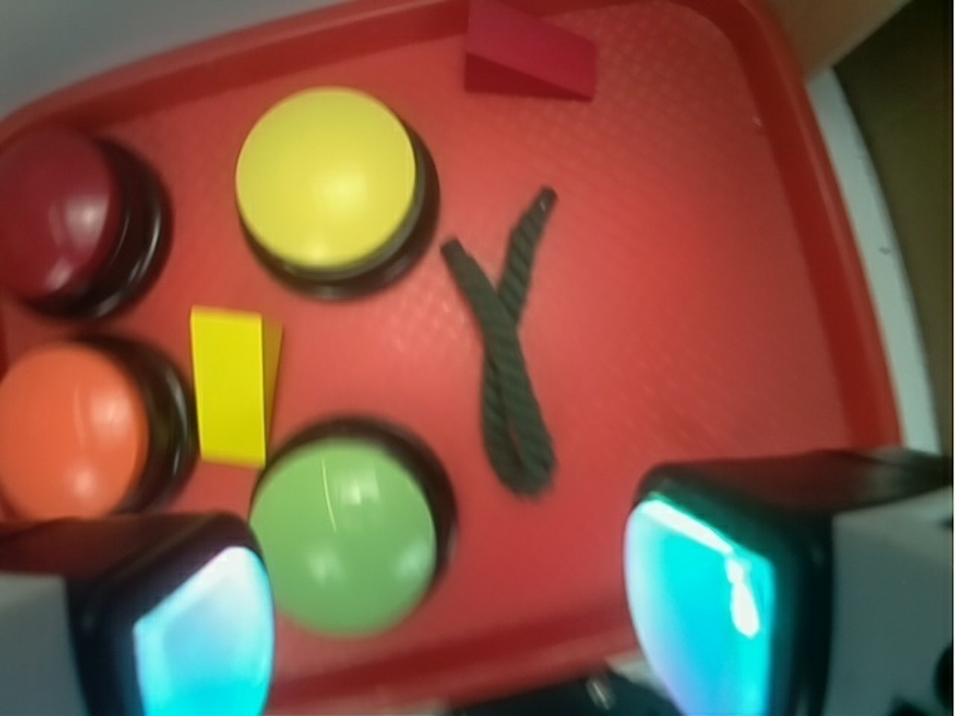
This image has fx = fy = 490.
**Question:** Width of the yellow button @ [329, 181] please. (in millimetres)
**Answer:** roughly 72 millimetres

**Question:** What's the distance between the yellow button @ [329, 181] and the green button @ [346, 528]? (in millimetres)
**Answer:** Around 134 millimetres, point to point.

